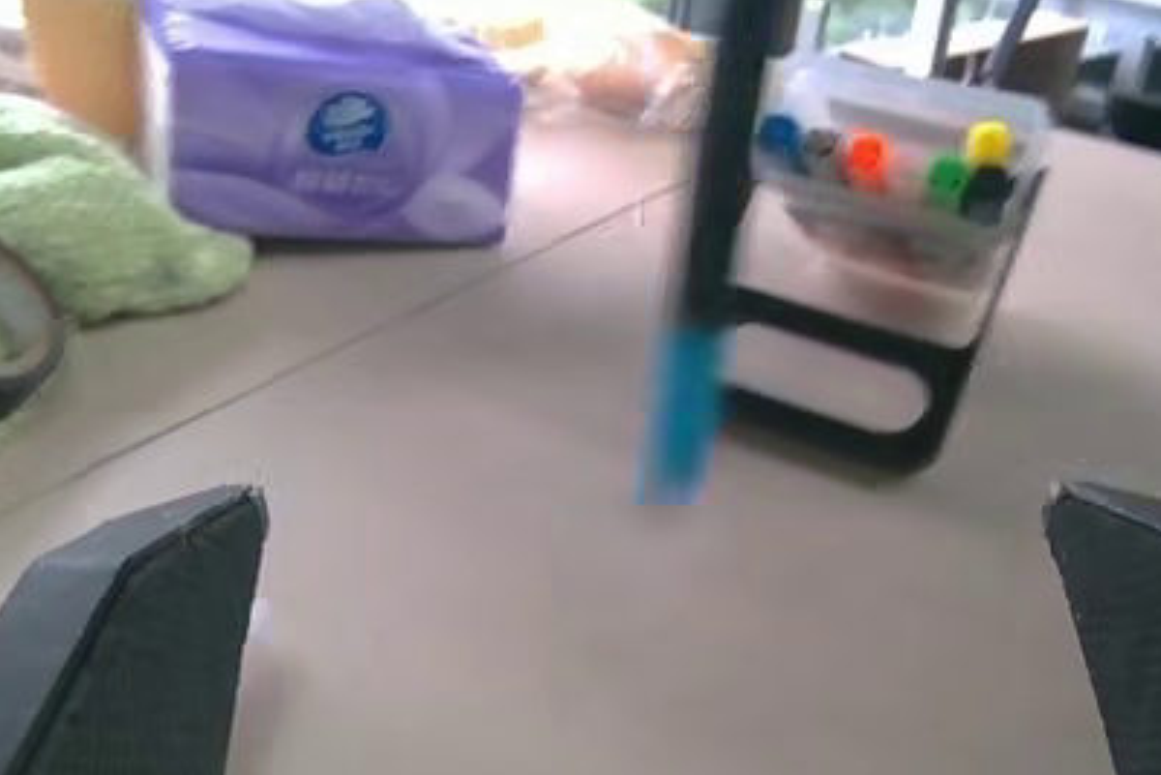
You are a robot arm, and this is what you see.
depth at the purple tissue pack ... 35.5 cm
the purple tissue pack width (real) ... 7.8 cm
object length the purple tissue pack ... 11.6 cm
